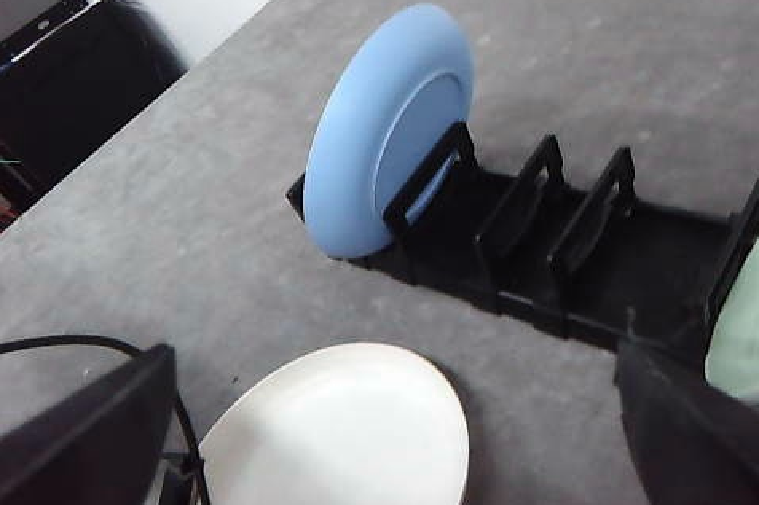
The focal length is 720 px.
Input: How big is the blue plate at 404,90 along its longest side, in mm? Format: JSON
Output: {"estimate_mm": 185}
